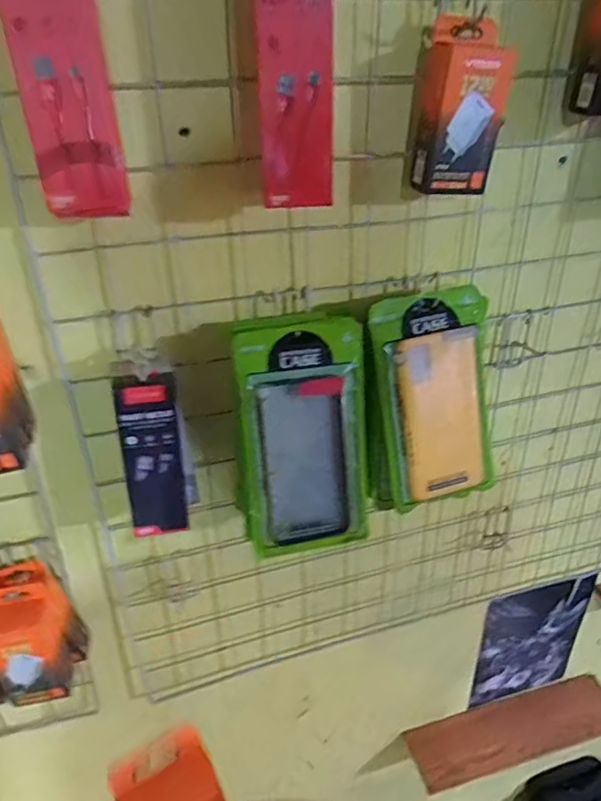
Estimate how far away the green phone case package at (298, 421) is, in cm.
52.8
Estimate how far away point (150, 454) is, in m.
0.495
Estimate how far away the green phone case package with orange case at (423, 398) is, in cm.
56.4
